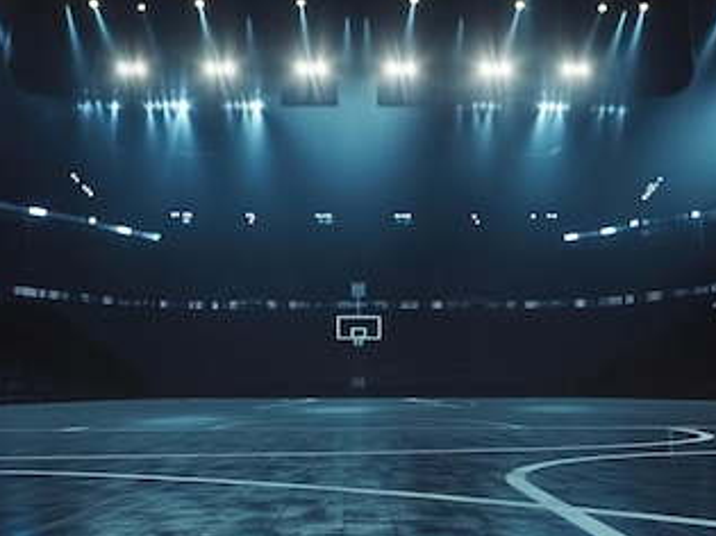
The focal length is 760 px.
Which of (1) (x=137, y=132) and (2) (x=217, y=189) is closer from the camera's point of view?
(1) (x=137, y=132)

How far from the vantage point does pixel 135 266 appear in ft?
111

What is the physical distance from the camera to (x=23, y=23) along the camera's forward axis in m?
17.6

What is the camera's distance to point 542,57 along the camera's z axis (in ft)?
66.3

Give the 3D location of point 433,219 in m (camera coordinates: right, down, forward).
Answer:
(3.28, -2.12, 33.10)

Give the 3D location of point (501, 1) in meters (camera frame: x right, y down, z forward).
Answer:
(3.34, -6.22, 17.78)

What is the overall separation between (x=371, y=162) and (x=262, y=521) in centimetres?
2485

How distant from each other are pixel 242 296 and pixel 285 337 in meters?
2.81

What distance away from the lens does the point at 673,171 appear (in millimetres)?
27673

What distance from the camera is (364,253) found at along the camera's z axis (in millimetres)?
35273

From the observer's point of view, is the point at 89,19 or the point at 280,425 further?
the point at 89,19

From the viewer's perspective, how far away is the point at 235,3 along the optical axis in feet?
59.5

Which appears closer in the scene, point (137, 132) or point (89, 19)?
point (89, 19)

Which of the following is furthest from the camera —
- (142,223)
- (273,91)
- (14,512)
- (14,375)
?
(142,223)

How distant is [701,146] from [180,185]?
19.1 metres

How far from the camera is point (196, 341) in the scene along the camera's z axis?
114ft

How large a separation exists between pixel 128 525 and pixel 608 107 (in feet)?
72.9

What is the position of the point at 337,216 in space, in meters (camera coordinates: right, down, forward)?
(-0.88, -2.20, 32.79)

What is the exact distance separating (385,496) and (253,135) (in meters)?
22.6

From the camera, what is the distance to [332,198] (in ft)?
103

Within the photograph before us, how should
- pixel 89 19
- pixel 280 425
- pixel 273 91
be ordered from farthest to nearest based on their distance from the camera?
pixel 273 91 → pixel 89 19 → pixel 280 425

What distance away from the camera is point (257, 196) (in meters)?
31.0

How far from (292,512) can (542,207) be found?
29.5m
